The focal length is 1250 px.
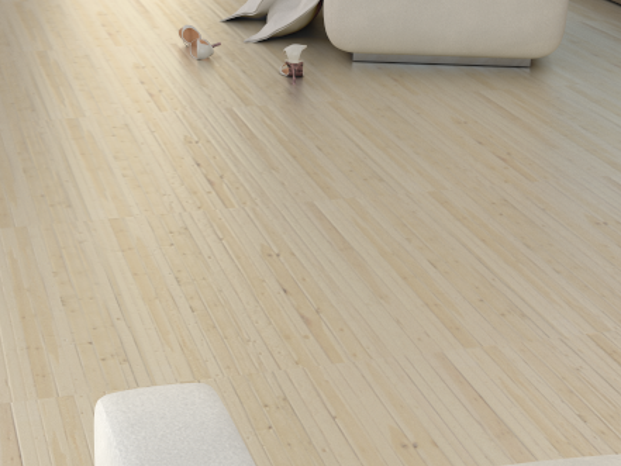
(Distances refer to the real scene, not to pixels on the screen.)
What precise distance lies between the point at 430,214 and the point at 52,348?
3.91ft

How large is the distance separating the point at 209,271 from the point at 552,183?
1152mm

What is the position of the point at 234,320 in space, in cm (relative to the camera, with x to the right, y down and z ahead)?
(-17, 19, 274)

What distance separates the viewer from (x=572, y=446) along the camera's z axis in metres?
2.31

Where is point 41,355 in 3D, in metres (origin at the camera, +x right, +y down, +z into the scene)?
(-0.56, 0.25, 2.56)

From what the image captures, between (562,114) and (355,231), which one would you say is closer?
(355,231)

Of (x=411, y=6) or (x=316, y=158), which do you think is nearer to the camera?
(x=316, y=158)

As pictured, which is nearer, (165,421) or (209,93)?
(165,421)

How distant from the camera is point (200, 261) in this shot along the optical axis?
3032mm

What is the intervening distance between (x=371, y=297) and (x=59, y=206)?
0.96 metres

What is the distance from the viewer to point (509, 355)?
263 centimetres

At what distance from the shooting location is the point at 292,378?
251 centimetres

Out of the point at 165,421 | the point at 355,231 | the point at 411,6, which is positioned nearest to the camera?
the point at 165,421

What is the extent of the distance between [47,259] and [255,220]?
1.89 feet

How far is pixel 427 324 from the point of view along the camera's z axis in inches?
108

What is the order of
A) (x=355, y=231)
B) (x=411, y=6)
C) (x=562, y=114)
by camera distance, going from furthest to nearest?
(x=411, y=6)
(x=562, y=114)
(x=355, y=231)

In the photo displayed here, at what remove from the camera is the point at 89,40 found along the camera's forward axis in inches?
198

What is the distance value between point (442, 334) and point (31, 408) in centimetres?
90

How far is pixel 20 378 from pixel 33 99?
1.96 meters

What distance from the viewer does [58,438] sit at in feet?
7.44

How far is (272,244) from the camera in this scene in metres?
3.14

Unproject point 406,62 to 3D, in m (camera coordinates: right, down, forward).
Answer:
(0.36, -0.65, 4.81)

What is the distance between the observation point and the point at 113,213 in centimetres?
330
